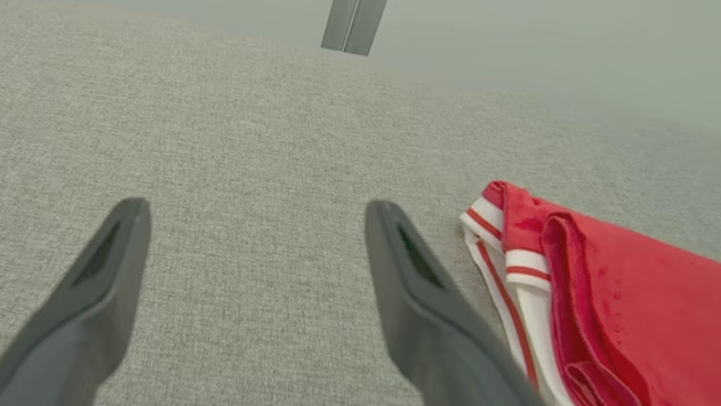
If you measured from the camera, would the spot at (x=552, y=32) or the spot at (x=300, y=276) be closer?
the spot at (x=300, y=276)
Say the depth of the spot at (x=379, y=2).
about 29.9in
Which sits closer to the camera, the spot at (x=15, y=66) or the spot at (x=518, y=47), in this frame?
the spot at (x=15, y=66)
